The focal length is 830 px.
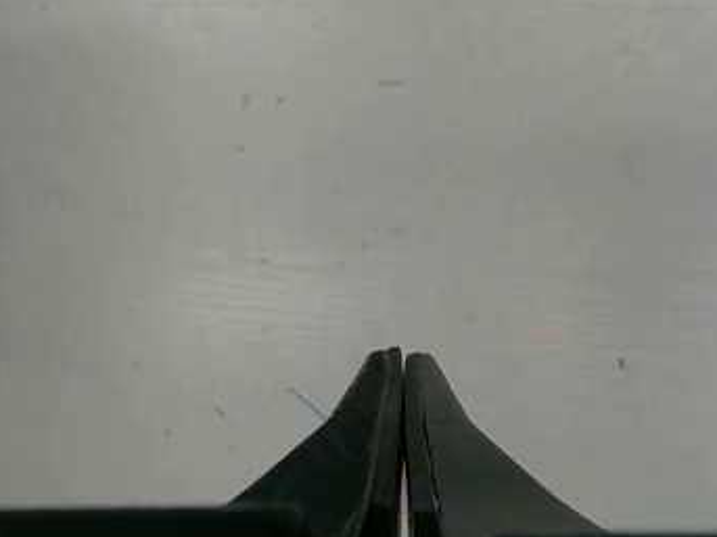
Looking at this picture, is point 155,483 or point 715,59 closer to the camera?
point 715,59

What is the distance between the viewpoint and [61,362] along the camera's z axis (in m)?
0.409

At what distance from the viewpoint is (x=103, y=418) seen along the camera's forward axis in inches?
16.10

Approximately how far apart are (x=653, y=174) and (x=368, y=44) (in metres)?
0.122

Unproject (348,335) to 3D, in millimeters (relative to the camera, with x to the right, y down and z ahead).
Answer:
(-4, 29, 358)

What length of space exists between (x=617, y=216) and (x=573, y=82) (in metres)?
0.054

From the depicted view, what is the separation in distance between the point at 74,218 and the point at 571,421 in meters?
0.242

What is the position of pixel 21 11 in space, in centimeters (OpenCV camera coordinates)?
(-14.9, -11.4, 37.5)

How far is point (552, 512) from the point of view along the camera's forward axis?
79mm

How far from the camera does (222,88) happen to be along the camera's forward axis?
1.155 feet

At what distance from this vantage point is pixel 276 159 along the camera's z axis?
1.152 feet

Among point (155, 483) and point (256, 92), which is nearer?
point (256, 92)

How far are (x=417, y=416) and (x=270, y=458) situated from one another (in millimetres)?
286

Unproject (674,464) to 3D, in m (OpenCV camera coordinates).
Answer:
(0.128, 0.080, 0.324)

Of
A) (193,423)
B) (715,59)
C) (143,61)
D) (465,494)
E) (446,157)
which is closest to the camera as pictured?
(465,494)

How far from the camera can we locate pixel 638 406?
12.75 inches

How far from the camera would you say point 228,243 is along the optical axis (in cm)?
36.7

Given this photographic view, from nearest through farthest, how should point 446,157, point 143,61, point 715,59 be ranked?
point 715,59 → point 446,157 → point 143,61

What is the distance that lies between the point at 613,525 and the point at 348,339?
0.137 meters

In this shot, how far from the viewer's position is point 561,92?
0.308m

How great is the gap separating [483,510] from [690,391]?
0.875 ft

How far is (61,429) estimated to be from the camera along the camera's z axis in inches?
16.48

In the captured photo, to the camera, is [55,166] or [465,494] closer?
[465,494]
